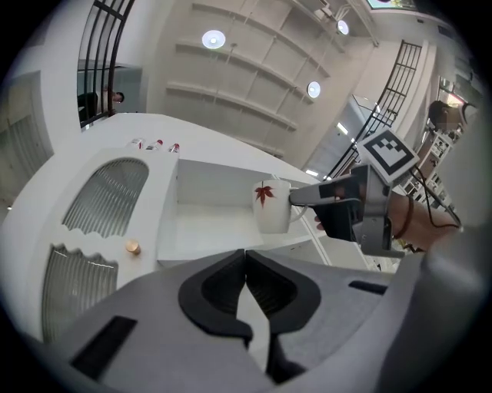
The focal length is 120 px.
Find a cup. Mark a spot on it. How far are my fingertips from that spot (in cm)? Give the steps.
Where the fingertips would meet: at (253, 248), depth ≈ 11.0 cm
Cup: at (270, 194), depth ≈ 19.8 cm
Forward = object depth - fingertip depth = 19.8 - 11.0 = 8.8 cm
Right of the fingertips ≈ 3.6 cm
Down from the fingertips ≈ -5.3 cm
Distance = √(forward² + right² + down²) = √(8.8² + 3.6² + (-5.3)²) = 10.9 cm
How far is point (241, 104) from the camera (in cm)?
387.7
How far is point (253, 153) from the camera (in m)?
1.49
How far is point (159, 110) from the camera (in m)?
2.78
